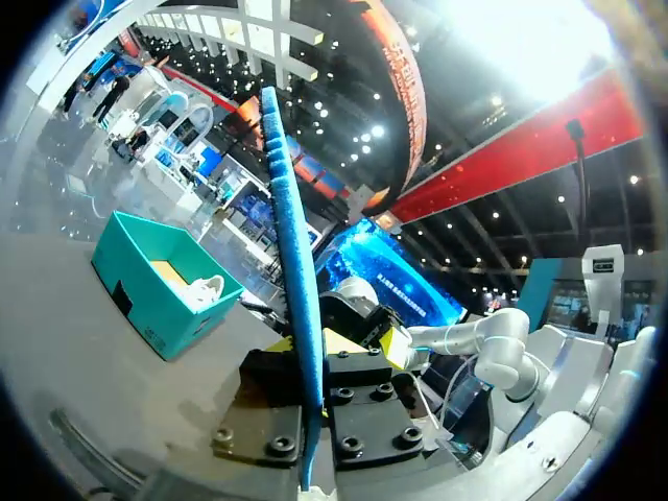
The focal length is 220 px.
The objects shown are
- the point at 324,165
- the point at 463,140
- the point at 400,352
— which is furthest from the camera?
the point at 324,165

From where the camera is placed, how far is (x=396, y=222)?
6890mm

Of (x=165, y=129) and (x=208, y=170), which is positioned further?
(x=208, y=170)

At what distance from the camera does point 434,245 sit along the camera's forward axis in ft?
23.381

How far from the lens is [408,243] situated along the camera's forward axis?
7.221 metres

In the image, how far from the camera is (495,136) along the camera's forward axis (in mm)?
2943

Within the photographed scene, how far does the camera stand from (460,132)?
3762 millimetres

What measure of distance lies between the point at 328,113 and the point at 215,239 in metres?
4.552

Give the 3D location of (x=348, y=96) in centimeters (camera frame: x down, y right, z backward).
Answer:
(-373.1, 51.1, -442.3)

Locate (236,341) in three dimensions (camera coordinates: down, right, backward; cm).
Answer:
(28.3, -27.9, -59.9)

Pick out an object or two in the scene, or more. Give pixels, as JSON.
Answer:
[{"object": "insole", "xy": [292, 252]}]

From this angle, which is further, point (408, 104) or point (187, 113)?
point (187, 113)

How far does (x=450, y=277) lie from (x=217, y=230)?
25.532 feet

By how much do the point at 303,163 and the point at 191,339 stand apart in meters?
6.914

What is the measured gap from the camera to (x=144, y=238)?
1.470 ft

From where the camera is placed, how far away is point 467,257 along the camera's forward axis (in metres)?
6.466

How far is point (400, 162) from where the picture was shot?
5.152m

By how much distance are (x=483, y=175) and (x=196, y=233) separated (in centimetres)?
655.1
